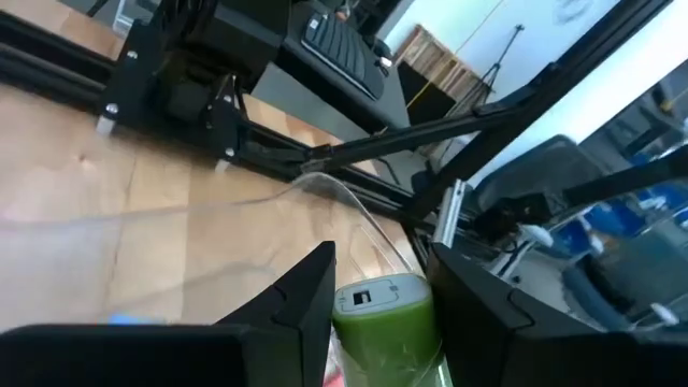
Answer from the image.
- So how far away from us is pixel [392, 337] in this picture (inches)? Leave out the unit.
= 3.2
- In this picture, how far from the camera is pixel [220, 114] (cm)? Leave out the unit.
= 38.8
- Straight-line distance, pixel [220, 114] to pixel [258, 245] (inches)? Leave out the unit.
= 6.3
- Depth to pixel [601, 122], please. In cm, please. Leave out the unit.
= 281.8
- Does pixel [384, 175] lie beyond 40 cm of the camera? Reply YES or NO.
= YES
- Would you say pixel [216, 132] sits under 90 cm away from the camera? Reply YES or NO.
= YES
